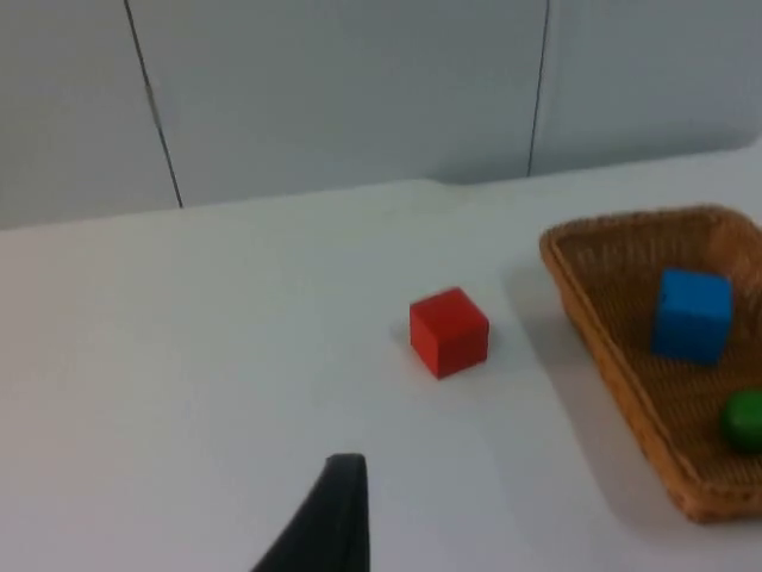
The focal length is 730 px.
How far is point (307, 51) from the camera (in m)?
0.711
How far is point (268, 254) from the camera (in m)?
0.730
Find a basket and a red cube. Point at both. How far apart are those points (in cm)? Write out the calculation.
Basket: pixel (619, 383), depth ≈ 51.8 cm
Red cube: pixel (449, 333), depth ≈ 56.5 cm
Offset across the image ≈ 12.0 cm
Depth offset = 56.5 − 51.8 = 4.7 cm
Straight-line distance = √(offset across the image² + depth offset²) = √(12.0² + 4.7²) = 12.9 cm
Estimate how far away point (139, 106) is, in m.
0.716
